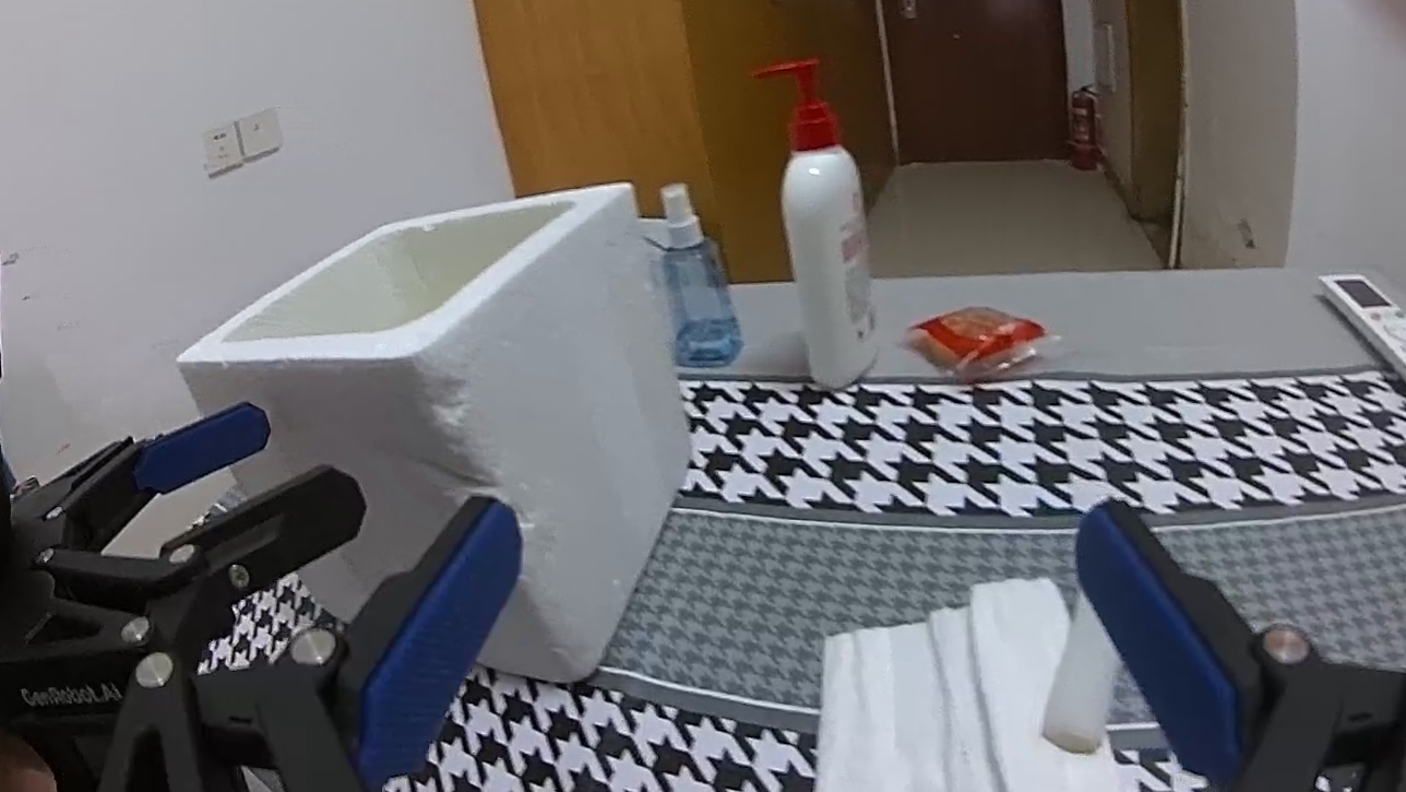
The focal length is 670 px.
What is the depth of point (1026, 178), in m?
3.371
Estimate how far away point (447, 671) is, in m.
0.075
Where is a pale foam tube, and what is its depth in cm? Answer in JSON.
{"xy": [1077, 707], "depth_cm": 18.5}
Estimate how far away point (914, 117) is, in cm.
378.1
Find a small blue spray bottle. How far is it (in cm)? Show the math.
Location: (707, 332)
Endpoints: (684, 184), (711, 367)
Size in the image = √((711 - 684)² + (367 - 184)²) = 185 px
Physical size ≈ 13.2 cm
Depth = focal length × physical size / size in the image = 670 × 13.2 / 185 = 47.8 cm
